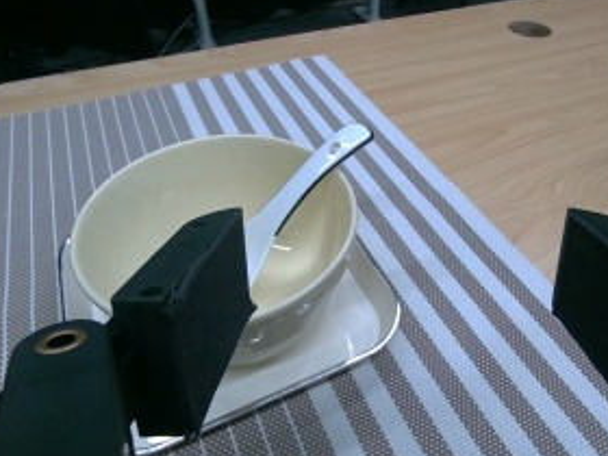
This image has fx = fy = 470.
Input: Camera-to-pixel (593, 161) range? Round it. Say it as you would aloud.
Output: Thirty-three centimetres.
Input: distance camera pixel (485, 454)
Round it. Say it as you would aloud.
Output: Nineteen centimetres.
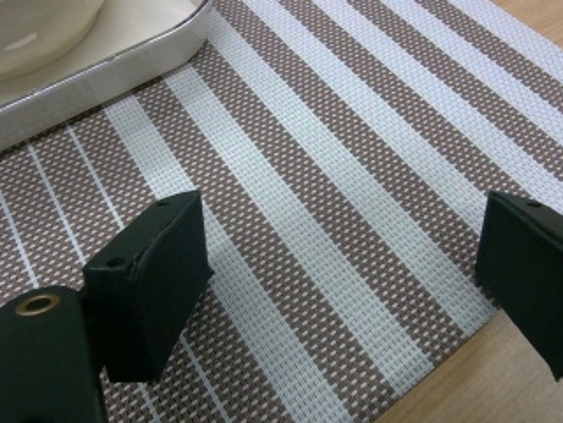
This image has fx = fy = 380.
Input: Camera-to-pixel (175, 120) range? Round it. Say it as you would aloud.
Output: Thirteen centimetres.
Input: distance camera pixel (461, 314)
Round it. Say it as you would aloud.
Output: Nine centimetres.
